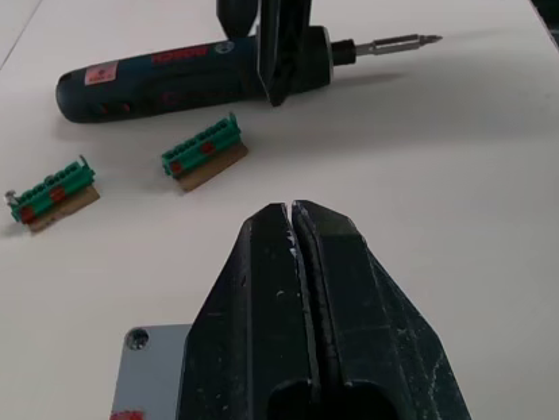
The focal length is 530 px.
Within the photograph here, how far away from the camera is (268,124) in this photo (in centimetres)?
30.6

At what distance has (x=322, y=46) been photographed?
0.971 feet

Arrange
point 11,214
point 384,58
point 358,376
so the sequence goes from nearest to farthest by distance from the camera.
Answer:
point 358,376
point 11,214
point 384,58

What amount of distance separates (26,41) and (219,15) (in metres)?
0.197

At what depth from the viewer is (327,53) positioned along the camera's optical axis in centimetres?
29.9

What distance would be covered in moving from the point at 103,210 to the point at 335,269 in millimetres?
228

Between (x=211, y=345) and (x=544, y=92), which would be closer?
(x=211, y=345)

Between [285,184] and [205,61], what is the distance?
90 millimetres

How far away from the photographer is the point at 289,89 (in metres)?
0.298

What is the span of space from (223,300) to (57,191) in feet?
0.763

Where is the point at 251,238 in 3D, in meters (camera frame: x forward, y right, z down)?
(0.078, -0.004, 0.004)

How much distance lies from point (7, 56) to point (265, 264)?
1.287 feet

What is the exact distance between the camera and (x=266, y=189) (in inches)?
10.79

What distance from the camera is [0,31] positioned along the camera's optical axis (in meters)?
0.404

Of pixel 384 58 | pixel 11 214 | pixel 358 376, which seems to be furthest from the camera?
pixel 384 58

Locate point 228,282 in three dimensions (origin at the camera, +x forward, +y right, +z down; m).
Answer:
(0.072, -0.007, 0.010)

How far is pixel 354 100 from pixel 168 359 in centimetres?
20.0

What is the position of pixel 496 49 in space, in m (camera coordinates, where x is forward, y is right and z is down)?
(0.334, 0.136, -0.101)

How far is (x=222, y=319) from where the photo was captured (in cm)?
6.7

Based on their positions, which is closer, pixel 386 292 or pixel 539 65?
pixel 386 292

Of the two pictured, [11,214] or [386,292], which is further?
[11,214]

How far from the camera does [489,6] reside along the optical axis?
0.362 m

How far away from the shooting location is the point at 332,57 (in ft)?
0.999
